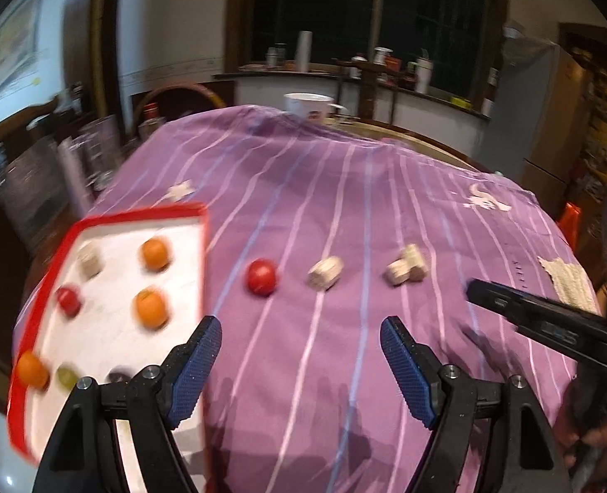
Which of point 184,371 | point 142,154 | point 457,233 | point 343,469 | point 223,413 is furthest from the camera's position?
point 142,154

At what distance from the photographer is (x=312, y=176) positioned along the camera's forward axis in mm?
408

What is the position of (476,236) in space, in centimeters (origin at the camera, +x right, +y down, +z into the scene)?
(26.9, -1.6, 33.2)

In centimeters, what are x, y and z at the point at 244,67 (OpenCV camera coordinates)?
(-36.8, -112.4, 128.6)

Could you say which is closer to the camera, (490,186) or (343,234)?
(343,234)

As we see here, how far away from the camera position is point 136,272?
23.3 centimetres

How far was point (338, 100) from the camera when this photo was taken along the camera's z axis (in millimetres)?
1312

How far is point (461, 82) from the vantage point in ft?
4.363

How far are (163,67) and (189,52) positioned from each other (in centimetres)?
21.0

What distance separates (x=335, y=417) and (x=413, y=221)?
278mm

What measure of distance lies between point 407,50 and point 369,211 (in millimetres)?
1656

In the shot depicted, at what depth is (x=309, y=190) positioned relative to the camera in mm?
374

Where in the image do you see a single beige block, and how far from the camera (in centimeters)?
(325,272), 23.2 centimeters

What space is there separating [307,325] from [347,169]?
31.6cm

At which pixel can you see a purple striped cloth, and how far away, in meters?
[344, 203], 0.355 meters

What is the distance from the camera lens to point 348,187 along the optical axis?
15.45 inches

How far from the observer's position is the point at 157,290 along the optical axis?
0.630 ft

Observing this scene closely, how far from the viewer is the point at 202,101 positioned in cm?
136.0

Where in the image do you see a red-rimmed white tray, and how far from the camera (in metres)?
(95, 224), 0.257 metres

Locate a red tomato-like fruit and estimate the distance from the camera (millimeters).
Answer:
(262, 276), 221 millimeters

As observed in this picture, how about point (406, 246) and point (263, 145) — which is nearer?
point (406, 246)
